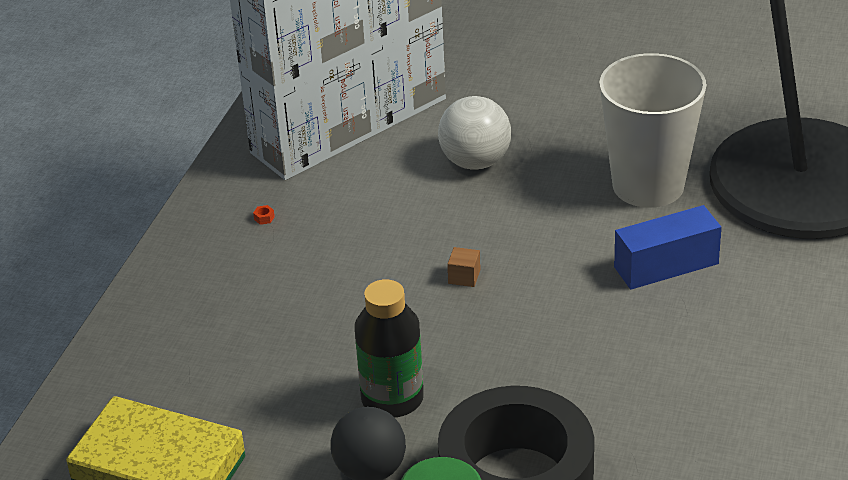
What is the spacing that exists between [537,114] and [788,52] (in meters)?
0.279

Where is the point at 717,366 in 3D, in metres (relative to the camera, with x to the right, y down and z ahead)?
(0.235, 0.101, 1.450)

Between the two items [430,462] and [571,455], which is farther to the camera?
[571,455]

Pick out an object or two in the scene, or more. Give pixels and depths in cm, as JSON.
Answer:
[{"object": "block", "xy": [667, 247], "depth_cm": 151.1}, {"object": "bottle", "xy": [389, 351], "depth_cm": 137.7}]

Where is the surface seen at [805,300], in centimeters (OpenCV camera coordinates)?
(31.7, 5.0, 150.6)

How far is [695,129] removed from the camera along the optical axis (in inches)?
61.80

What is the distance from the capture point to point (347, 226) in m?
1.608

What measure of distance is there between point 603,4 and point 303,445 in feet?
2.212

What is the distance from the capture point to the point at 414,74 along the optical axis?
1.705 meters

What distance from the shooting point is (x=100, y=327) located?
4.984ft

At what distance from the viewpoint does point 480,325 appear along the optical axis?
1.500 meters

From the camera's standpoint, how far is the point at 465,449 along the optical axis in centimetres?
132.6

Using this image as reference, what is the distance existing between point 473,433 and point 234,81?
164.7cm

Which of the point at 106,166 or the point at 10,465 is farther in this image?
the point at 106,166

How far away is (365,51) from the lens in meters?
1.647

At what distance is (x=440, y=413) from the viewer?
4.670ft

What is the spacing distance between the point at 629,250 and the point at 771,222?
0.473ft
